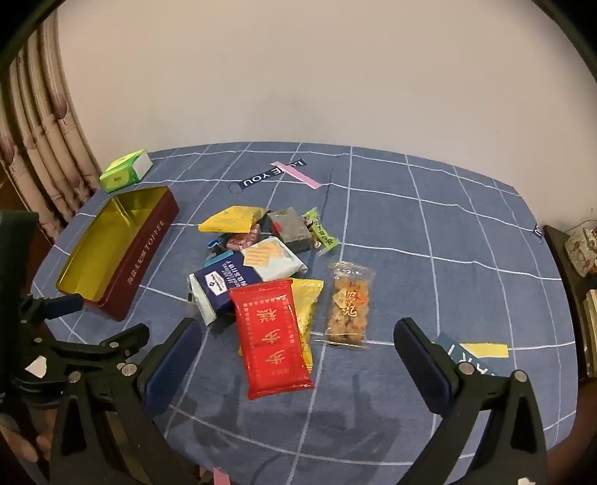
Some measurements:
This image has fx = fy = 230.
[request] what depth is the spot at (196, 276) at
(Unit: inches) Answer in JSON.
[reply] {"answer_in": 8.9}
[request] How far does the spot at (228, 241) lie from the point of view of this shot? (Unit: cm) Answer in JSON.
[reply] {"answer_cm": 28.6}
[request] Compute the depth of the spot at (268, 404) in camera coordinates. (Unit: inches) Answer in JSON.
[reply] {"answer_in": 7.1}
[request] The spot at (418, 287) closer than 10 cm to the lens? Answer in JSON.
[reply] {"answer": false}
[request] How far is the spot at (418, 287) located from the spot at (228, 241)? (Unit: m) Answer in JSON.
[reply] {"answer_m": 0.244}
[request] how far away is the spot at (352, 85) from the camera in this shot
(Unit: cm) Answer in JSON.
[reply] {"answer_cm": 37.3}
